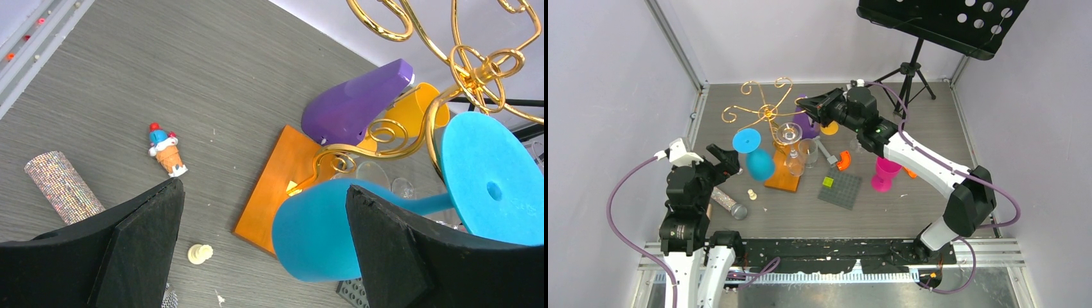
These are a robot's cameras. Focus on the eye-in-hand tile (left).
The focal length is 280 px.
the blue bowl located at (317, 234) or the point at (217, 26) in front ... The blue bowl located at (317, 234)
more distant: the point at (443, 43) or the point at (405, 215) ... The point at (443, 43)
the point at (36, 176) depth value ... 30 centimeters
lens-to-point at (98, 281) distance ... 7 centimeters
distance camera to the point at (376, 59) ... 74 centimeters
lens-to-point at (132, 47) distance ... 44 centimeters
